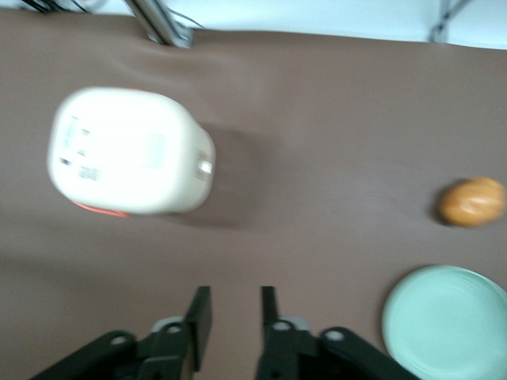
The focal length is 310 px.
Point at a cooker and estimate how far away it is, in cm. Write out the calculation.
Pixel: (127, 153)
Edge pixels: (125, 212), (139, 91)
Size in pixels = √((139 - 125)² + (212 - 91)²) = 122 px
True size ≈ 16.2 cm
Depth = focal length × true size / size in pixels = 310 × 16.2 / 122 = 41.2 cm
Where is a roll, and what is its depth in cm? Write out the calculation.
Pixel: (473, 202)
Edge pixels: (467, 179), (475, 226)
Size in pixels = √((475 - 467)² + (226 - 179)²) = 48 px
True size ≈ 7.6 cm
Depth = focal length × true size / size in pixels = 310 × 7.6 / 48 = 49.1 cm
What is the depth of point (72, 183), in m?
0.390
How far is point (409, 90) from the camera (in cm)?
53.3
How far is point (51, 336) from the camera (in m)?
0.573
